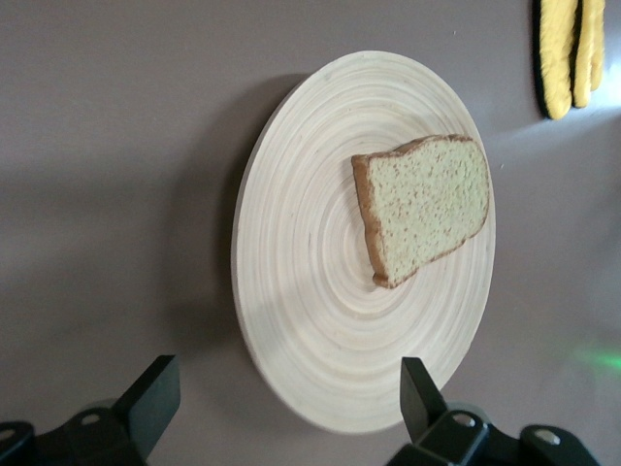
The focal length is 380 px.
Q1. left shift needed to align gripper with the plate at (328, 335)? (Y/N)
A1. N

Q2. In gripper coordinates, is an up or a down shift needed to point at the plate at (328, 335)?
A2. It's down in the gripper's frame.

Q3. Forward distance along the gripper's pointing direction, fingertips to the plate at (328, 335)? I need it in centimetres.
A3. It's 13.7 cm.

